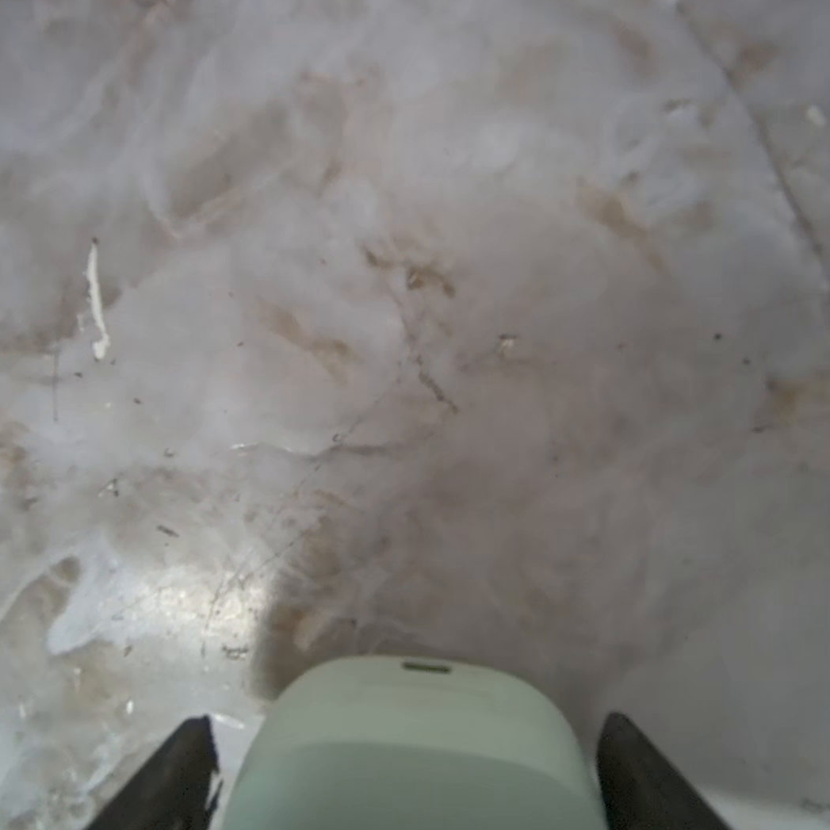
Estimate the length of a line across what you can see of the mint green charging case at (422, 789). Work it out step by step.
True span ≈ 5.5 cm
Edge pixels: (233, 789), (595, 789)
Span in pixels = 595 − 233 = 362 px
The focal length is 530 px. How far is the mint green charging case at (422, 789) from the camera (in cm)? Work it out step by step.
Depth = focal length × true span ÷ span in pixels = 530 × 5.5 ÷ 362 = 8.1 cm
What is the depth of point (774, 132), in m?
0.079
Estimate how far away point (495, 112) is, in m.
0.083
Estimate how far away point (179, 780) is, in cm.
8.0
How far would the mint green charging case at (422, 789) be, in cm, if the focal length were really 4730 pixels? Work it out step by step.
Depth = focal length × true span ÷ span in pixels = 4730 × 5.5 ÷ 362 = 71.9 cm
